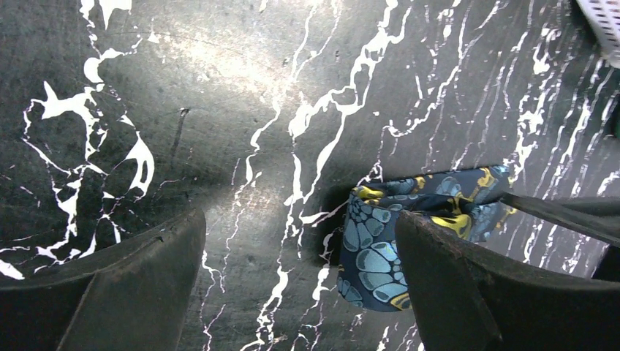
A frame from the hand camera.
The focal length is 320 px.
If I'm looking through this camera, how far away is the spot at (460,270)?
Answer: Its depth is about 88 mm.
If I'm looking through this camera, how far away is the spot at (393,128)?
Answer: Its depth is about 223 mm.
If I'm looking through this camera, how far away is the spot at (388,70)?
Answer: Its depth is about 207 mm.
